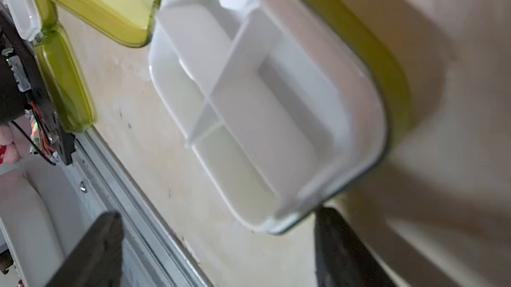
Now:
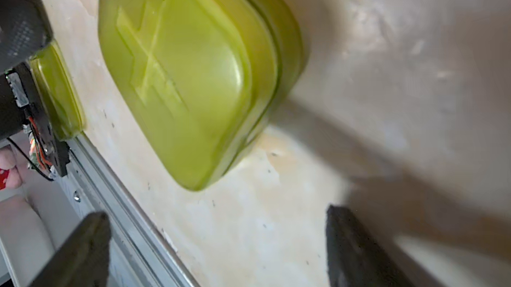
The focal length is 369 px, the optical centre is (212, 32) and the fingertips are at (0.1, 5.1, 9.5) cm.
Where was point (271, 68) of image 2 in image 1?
[381, 135]
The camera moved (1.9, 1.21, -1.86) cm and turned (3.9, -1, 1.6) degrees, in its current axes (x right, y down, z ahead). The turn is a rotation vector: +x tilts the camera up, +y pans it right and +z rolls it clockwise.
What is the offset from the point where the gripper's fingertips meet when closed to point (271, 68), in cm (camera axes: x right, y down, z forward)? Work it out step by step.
In image 1: (381, 135)
Lens distortion: small
With the camera's turn undone = (381, 135) rotated by (-3.9, 1, -1.6) degrees = (396, 159)
Parallax in x = 396 - 271 = 125 px
Pixels from centre = 396 - 212 = 184 px
Depth = (focal length · move right - pixels from centre · move ahead) / parallax = (369 · 1.9 - 184 · (-1.86)) / 125 = (701.1 - (-342.24)) / 125 = 1043.34 / 125 = 8.3 cm
Right of the camera = (x - centre x) · depth / focal length = (271 - 212) · 8.3 / 369 = 1.3 cm
Down from the camera = (y - centre y) · depth / focal length = (68 - 32) · 8.3 / 369 = 0.8 cm
Offset = (right, down, depth) - fingertips = (1.3, 0.8, 8.3) - (0.1, 5.1, 9.5) = (1.2, -4.3, -1.2) cm
If I closed now, would that point be between the fingertips? no
